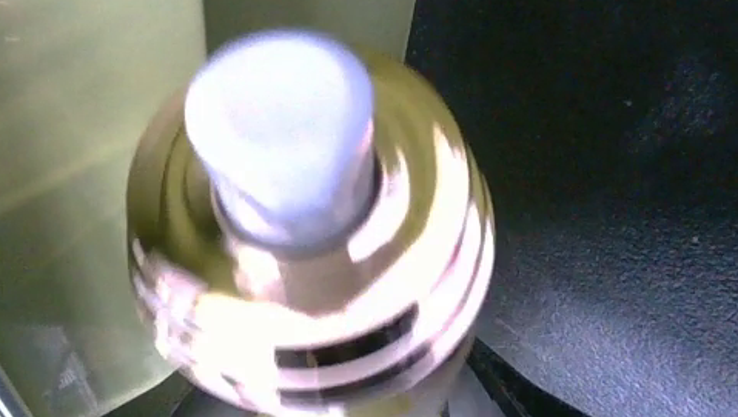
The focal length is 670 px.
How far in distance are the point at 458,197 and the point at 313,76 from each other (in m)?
0.026

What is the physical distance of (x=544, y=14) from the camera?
124 millimetres

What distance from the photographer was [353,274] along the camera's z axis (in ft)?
0.259

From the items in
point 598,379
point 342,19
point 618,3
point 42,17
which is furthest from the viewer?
point 598,379

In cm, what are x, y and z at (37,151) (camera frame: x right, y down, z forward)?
(-4.1, -0.7, 8.2)

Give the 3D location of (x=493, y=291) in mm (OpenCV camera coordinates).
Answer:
(32, 21, 169)

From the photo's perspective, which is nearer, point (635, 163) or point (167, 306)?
point (167, 306)

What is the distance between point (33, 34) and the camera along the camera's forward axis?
74 millimetres

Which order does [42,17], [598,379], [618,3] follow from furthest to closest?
[598,379]
[618,3]
[42,17]

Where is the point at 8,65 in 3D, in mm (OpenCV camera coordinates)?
(-40, -16, 74)

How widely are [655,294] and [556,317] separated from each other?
0.093 ft

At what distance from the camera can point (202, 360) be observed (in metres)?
0.085

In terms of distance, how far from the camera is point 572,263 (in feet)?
0.474

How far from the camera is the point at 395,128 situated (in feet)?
0.279

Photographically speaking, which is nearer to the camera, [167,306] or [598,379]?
[167,306]

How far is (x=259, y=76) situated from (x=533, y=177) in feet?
0.282

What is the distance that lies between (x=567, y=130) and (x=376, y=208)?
0.065 meters

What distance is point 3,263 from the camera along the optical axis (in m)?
0.088

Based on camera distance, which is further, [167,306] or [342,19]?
[342,19]

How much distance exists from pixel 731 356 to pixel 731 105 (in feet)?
0.162

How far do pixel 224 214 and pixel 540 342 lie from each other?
0.111 metres

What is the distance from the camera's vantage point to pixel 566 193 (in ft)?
0.452

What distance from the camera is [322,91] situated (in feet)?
0.231
